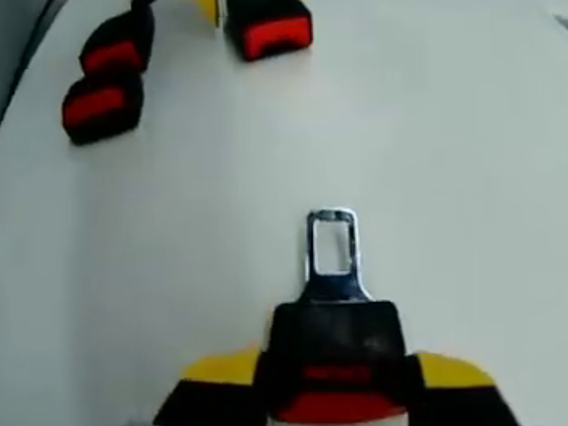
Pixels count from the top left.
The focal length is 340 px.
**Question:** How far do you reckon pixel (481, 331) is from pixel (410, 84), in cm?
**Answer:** 15.6

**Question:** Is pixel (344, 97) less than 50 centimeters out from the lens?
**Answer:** yes

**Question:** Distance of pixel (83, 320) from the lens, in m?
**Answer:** 0.143

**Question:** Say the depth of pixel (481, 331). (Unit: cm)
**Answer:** 13.0

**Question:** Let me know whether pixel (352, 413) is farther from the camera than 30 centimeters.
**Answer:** no

